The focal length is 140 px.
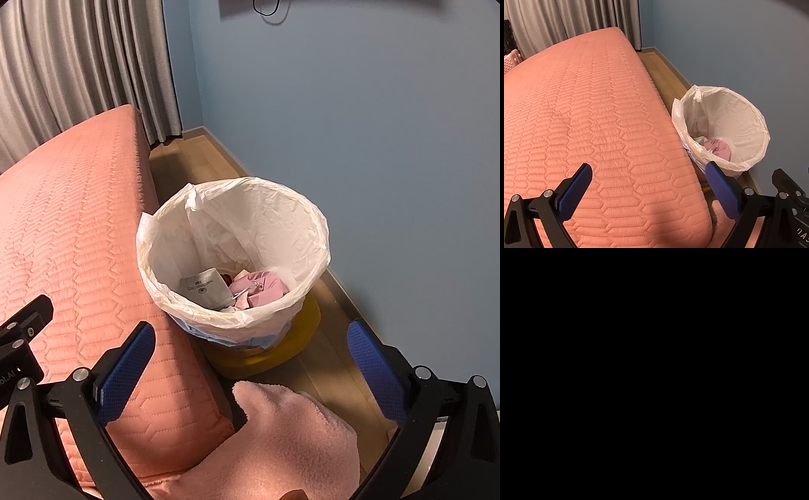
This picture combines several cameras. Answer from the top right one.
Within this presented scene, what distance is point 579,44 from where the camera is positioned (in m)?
0.707

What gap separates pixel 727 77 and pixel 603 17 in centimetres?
140.8

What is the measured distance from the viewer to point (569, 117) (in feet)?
1.058

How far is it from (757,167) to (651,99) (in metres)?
0.693

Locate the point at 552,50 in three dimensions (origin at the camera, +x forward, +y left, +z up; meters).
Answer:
(0.735, 0.792, 0.567)

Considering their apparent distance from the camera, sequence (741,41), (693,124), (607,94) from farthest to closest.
(741,41) → (693,124) → (607,94)

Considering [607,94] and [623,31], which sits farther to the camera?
[623,31]

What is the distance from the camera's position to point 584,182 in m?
0.085

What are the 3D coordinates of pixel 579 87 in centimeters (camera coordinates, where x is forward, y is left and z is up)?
(39.8, 25.4, 12.1)

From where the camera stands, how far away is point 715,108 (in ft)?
1.387

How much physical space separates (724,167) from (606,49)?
0.688 metres

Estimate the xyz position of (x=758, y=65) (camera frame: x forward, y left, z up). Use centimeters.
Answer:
(46.5, -47.1, 26.1)

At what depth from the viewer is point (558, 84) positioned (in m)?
0.418

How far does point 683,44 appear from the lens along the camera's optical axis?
100.9cm

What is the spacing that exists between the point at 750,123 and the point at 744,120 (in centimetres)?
2.5

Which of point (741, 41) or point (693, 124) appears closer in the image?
point (693, 124)

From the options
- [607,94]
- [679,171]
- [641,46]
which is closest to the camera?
[679,171]

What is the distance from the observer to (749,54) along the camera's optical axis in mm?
493

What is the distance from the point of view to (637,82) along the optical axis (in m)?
0.407

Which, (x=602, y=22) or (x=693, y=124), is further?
(x=602, y=22)

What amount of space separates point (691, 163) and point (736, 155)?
0.232m

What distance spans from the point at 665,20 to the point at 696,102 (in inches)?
47.76

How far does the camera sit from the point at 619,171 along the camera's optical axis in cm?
24.0
